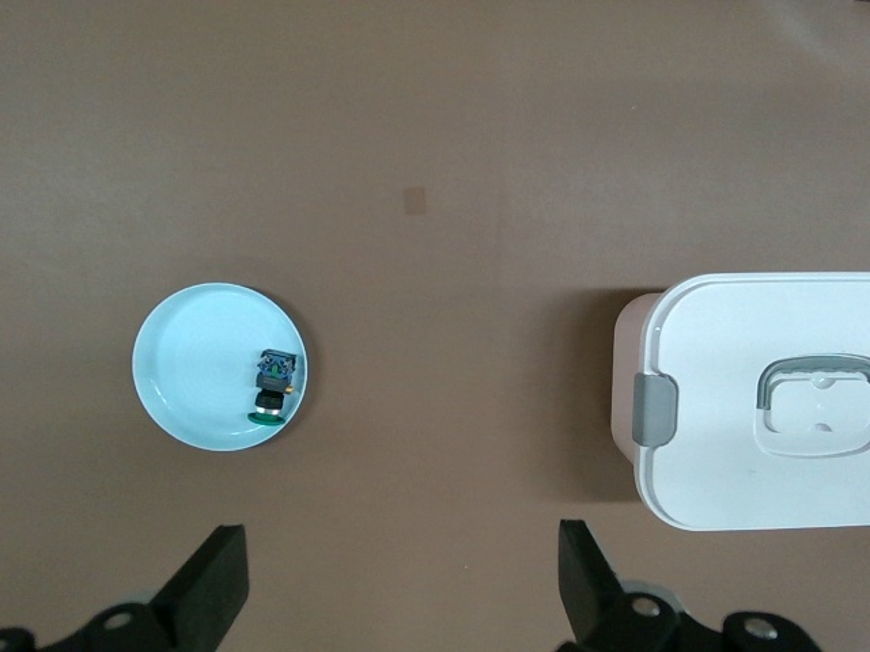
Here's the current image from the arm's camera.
width across the light blue plate - 7.2in
farther from viewpoint the light blue plate vs the white container - The light blue plate
real distance the white container @ (741, 414) to the light blue plate @ (200, 342) - 21.5in
